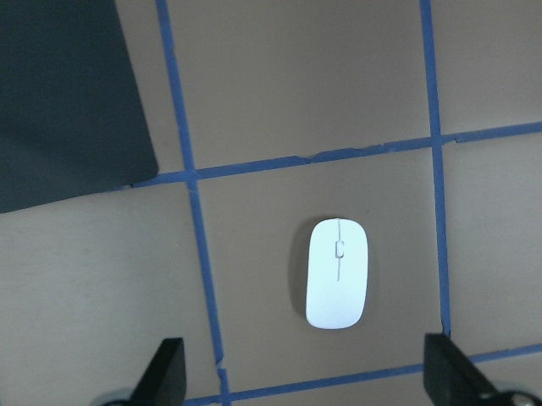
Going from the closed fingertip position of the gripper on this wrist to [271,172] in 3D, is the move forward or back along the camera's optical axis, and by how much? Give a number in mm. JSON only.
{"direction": "forward", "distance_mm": 219}

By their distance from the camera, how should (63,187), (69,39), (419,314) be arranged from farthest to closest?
(419,314) > (63,187) > (69,39)

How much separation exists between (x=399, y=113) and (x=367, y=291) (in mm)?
180

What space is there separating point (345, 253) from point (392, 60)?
0.611ft

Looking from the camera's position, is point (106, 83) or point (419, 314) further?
point (419, 314)

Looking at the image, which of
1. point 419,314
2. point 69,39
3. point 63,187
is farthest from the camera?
point 419,314

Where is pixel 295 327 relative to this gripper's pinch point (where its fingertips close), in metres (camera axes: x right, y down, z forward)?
(0.011, 0.072, 0.248)

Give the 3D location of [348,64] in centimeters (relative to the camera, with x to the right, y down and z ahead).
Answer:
(7.0, -12.9, 36.5)

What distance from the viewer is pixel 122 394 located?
41.2 centimetres

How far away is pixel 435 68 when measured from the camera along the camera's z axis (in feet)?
1.21

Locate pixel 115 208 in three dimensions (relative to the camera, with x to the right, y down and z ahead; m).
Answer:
(-0.150, 0.005, 0.377)

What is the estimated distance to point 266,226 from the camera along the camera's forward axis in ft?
1.27

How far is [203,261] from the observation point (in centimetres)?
39.1

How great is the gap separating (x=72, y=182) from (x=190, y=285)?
149 mm

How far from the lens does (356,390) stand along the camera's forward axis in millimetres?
425

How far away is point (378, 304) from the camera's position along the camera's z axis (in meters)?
0.41

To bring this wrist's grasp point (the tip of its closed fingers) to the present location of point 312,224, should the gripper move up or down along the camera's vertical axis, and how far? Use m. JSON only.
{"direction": "up", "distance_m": 0.036}

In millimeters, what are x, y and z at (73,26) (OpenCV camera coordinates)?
(-175, -155, 344)

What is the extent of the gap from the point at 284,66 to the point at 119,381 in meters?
0.36

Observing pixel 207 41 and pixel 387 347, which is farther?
pixel 387 347

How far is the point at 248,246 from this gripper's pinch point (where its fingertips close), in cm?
23.4

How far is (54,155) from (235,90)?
0.581 ft

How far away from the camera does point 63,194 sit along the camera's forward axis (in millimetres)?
370

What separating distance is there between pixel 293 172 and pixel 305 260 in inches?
3.57

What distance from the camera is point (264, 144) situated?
1.228 ft

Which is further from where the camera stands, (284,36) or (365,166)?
(365,166)

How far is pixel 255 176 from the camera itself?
37.9cm
